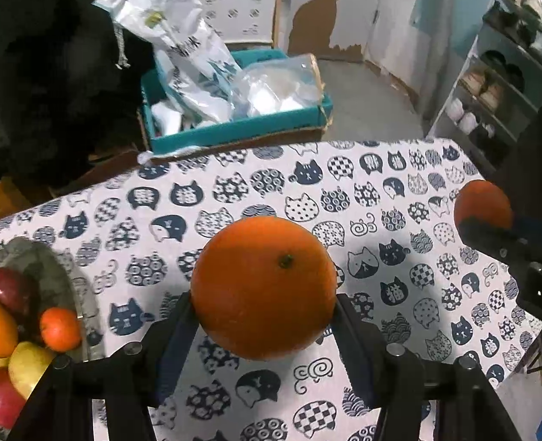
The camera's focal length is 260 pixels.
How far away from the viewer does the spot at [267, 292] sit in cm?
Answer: 9.0
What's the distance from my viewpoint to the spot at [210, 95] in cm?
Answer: 44.3
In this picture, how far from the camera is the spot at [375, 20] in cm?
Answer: 126.0
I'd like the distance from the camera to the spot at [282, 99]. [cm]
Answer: 46.5
